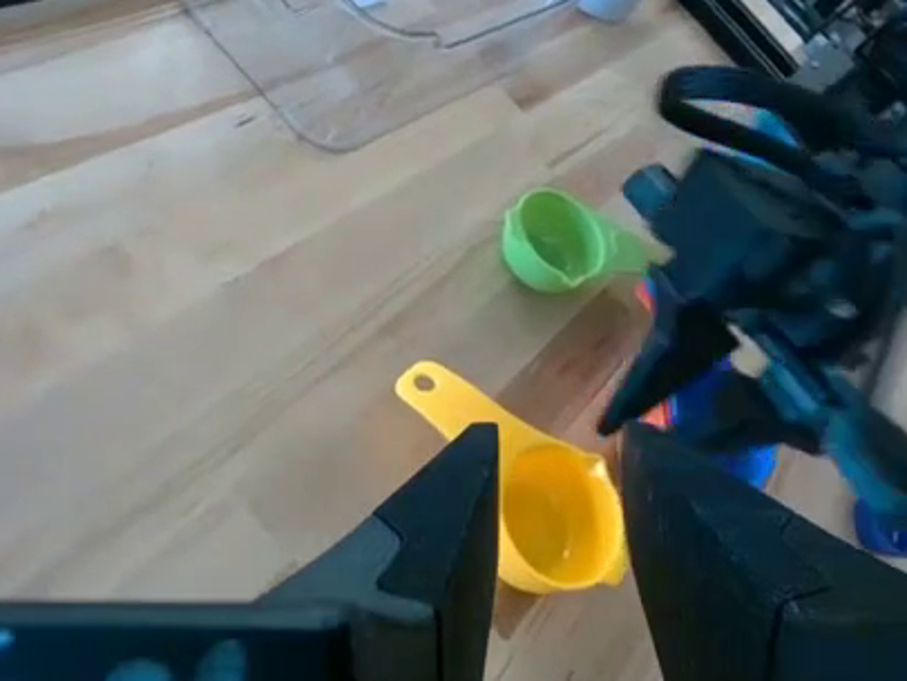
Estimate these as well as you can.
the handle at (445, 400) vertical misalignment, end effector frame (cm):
down: 9.6
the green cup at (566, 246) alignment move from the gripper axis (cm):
right: 3.0 / down: 5.4
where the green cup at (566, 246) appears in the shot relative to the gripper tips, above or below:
above
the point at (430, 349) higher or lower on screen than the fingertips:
higher
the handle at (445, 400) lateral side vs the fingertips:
left
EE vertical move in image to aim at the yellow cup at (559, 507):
down
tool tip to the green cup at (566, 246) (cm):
37.3
